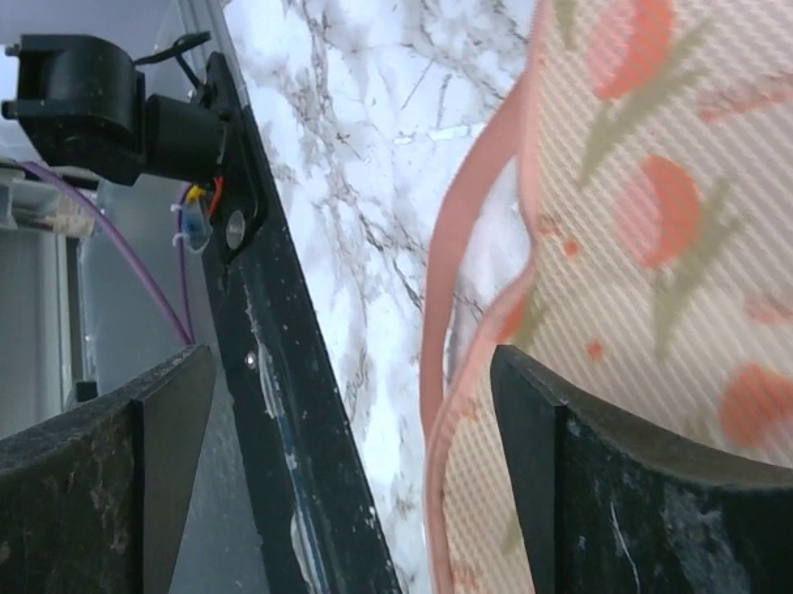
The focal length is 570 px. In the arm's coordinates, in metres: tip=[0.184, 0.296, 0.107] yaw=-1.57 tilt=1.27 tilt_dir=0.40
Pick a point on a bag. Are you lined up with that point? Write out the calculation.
Bag: pixel (707, 124)
Where the gripper would land if lowered vertically: (562, 364)
Gap right in the image ≈ 0.072 m
Gap up in the image ≈ 0.054 m
Image right, in the arm's axes = (cos(yaw), sin(yaw)) = (cos(-1.57), sin(-1.57)) = (0.001, -1.000)
Image up, in the arm's axes = (-sin(yaw), cos(yaw)) = (1.000, 0.001)
Move = gap right × image right + gap up × image up = 0.072 × (0.001, -1.000) + 0.054 × (1.000, 0.001) = (0.054, -0.072) m
New position = tip + move = (0.184, 0.296) + (0.054, -0.072) = (0.238, 0.224) m
Distance to move = √(0.054² + (-0.072)²) = 0.090 m
Lined up (within 0.02 m)? 0.090 ≥ 0.02, so no
